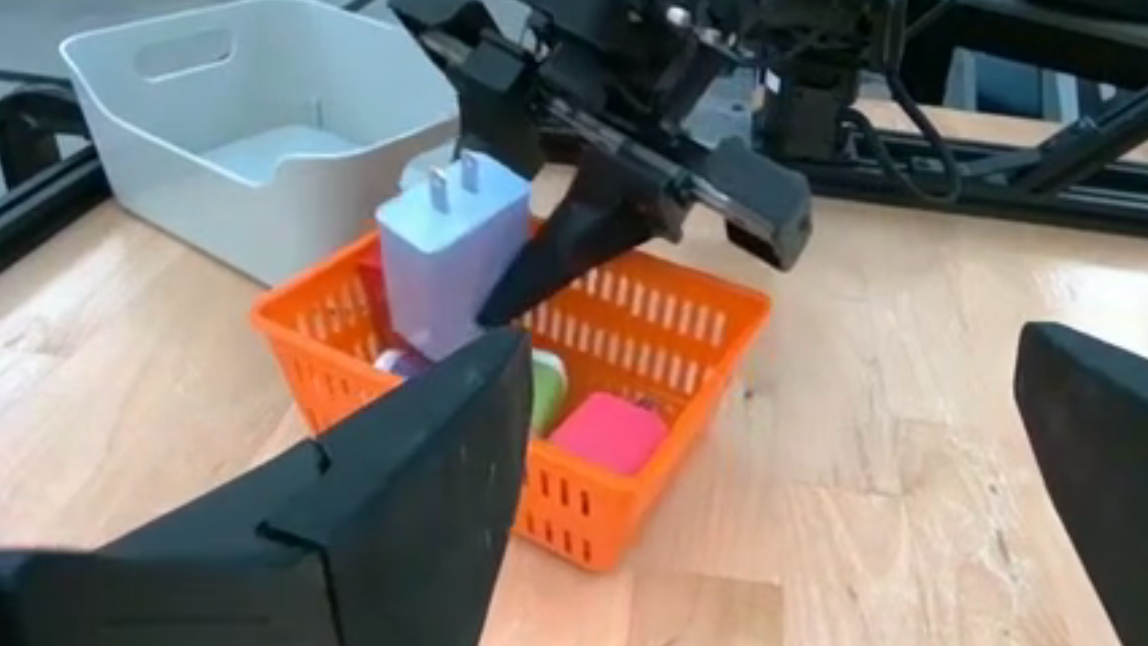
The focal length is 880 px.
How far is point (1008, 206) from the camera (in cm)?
52.6
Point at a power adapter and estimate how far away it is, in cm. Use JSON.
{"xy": [455, 250], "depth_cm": 27.4}
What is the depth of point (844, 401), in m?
0.368
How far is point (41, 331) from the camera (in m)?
0.355
